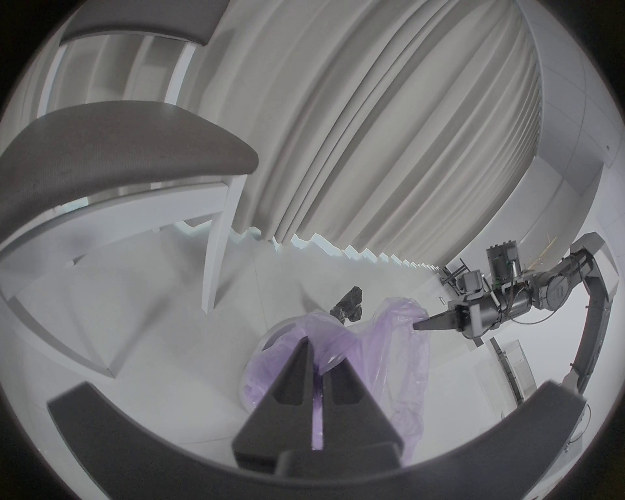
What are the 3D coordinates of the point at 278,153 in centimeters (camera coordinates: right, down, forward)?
(-12.3, -35.2, 55.1)

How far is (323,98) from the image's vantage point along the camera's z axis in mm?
442

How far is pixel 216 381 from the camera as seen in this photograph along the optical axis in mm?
315

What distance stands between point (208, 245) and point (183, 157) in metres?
0.200

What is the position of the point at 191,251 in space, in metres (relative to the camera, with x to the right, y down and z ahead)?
(-0.434, 0.001, 0.530)

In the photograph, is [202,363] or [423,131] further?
[423,131]

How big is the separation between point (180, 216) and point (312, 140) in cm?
48.9

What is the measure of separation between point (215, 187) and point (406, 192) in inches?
38.06

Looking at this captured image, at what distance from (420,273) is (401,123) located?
1578mm

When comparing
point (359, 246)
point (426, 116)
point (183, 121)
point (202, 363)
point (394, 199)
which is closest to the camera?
point (183, 121)

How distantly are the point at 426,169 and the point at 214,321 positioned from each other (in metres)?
1.166

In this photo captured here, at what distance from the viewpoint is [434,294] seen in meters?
1.496

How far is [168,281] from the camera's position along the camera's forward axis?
413 mm

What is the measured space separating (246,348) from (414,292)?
133.5 centimetres

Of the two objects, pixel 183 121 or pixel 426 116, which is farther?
pixel 426 116

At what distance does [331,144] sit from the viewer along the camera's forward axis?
0.517 metres

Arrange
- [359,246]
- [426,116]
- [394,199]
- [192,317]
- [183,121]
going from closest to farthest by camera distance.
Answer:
[183,121]
[192,317]
[426,116]
[394,199]
[359,246]

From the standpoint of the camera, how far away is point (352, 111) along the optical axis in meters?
0.445

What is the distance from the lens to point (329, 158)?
55.3 cm

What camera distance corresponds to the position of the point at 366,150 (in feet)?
2.046

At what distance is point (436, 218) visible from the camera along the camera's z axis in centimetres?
122.0

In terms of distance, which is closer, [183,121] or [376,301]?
[183,121]

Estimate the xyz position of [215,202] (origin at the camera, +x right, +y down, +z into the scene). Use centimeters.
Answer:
(-13.3, -6.6, 20.7)
